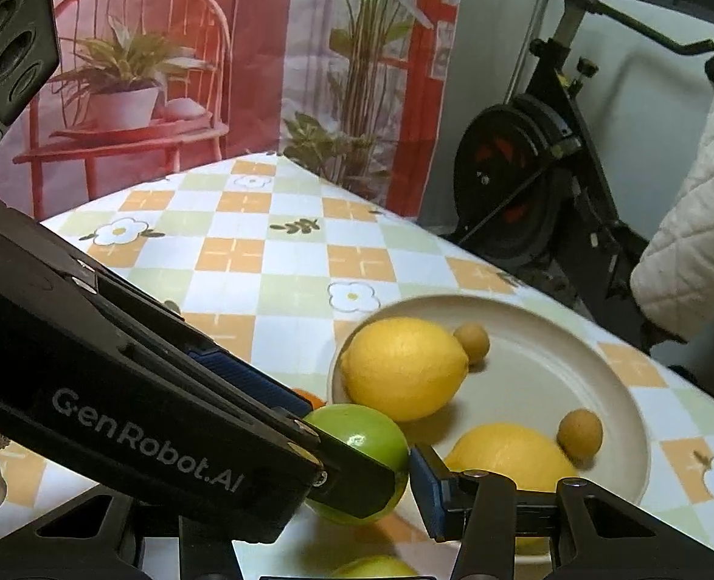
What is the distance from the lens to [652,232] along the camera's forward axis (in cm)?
106.1

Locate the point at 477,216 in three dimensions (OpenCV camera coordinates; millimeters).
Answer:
(359, -225, 1327)

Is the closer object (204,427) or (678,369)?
(204,427)

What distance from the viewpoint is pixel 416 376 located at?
0.219m

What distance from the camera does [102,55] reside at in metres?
0.697

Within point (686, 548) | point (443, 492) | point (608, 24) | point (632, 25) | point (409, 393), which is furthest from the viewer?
point (608, 24)

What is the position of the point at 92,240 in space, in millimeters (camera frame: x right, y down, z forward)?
(-248, -54, 378)

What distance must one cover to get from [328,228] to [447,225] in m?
1.204

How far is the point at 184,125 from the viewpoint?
33.72 inches

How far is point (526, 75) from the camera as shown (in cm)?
133.2

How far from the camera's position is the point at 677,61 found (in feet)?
2.865

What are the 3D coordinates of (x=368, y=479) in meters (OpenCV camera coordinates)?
(0.004, 0.057, 0.128)

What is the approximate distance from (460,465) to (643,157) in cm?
125.0

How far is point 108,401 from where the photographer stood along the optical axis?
2.30 inches

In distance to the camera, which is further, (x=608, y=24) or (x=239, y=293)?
(x=608, y=24)

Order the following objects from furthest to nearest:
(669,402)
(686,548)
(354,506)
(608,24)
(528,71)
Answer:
(528,71) → (608,24) → (669,402) → (354,506) → (686,548)

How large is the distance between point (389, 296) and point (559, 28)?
1.016m

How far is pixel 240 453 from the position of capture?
0.073 m

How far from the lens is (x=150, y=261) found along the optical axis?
1.170 ft

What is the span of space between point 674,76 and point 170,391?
1.351 m

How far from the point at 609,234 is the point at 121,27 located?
0.982 metres

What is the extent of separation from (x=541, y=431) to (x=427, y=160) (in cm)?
95.4

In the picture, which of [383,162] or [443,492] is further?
[383,162]
